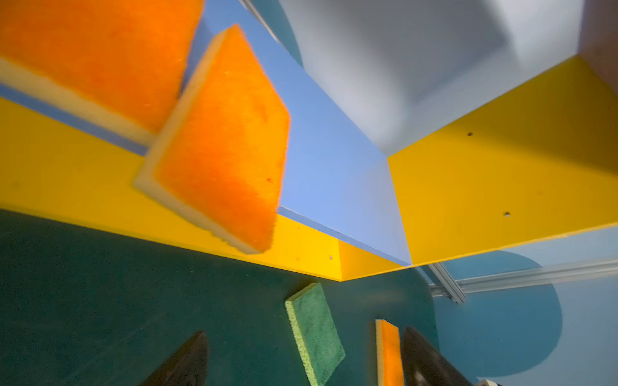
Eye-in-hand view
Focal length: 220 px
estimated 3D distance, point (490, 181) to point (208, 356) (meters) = 0.40
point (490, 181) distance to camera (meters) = 0.29
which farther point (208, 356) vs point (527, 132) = point (527, 132)
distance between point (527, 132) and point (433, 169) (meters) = 0.11
